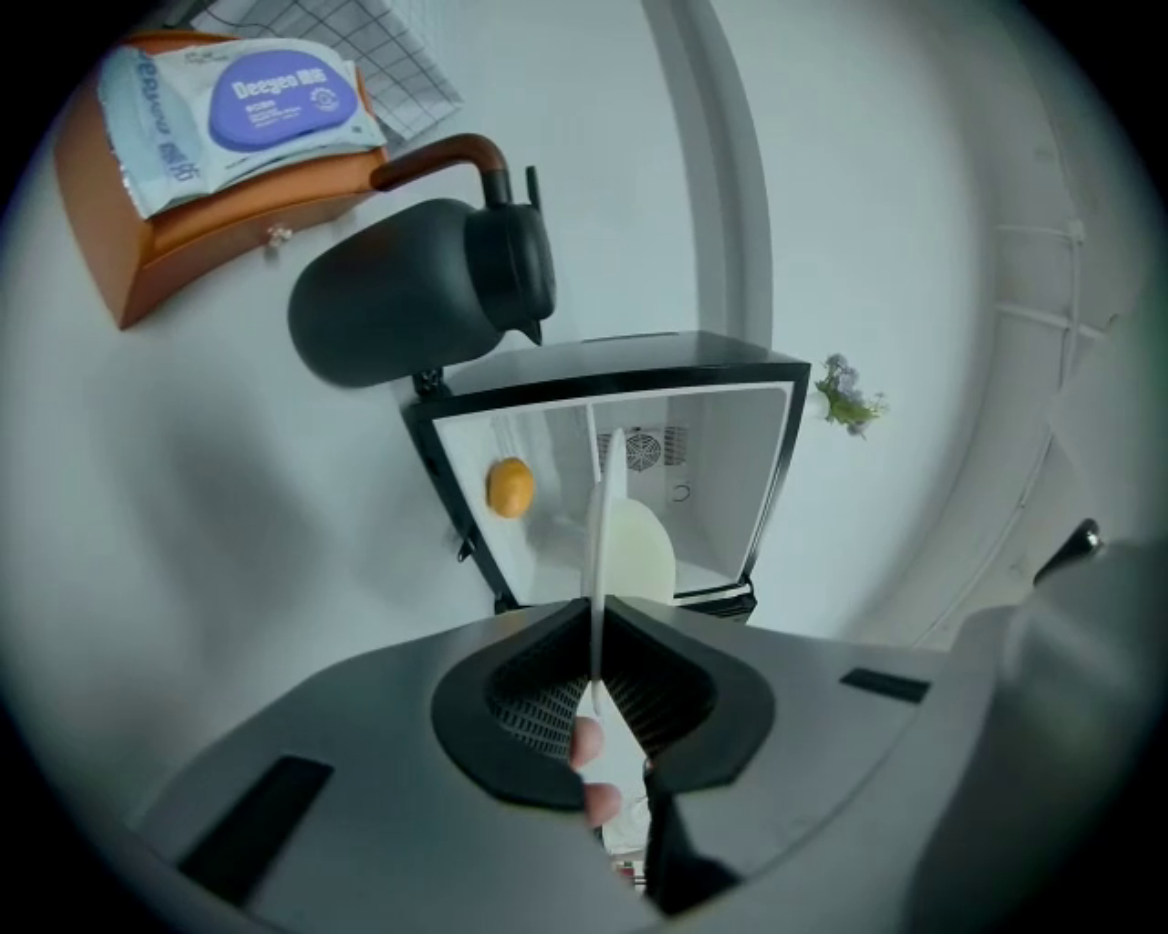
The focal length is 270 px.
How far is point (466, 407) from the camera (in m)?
0.285
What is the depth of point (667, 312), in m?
0.752
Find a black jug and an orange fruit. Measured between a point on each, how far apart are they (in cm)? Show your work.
Black jug: pixel (424, 290), depth ≈ 14.9 cm
Orange fruit: pixel (508, 482), depth ≈ 37.9 cm
Difference across the image ≈ 14.0 cm
Depth difference = 37.9 − 14.9 = 23.0 cm
Total distance = √(difference across the image² + depth difference²) = √(14.0² + 23.0²) = 26.9 cm
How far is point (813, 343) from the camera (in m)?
0.640
